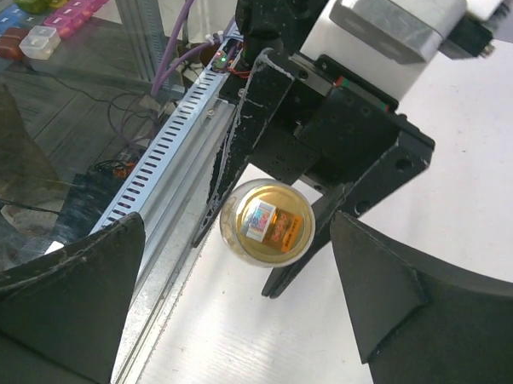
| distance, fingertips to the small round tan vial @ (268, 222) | 15 millimeters |
